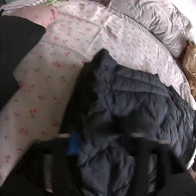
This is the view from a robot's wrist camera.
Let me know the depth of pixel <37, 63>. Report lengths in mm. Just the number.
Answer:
158
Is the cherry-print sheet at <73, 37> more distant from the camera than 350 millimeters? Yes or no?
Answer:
no
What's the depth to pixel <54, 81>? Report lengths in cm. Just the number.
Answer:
16.2
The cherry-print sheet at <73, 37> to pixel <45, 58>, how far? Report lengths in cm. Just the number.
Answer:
9.9
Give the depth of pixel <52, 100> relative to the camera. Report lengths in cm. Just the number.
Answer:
14.9
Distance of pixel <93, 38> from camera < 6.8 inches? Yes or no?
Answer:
no
